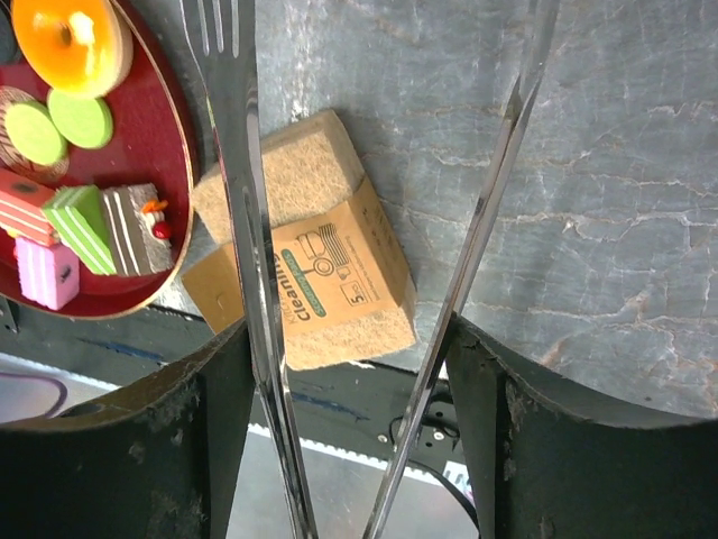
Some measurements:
From the middle of the image, which direction, right or left, should a sideways sweep go so that it meets the orange iced donut on its way to the border?
left
Is a small rightward camera yaw a good way to centre the orange iced donut?
no
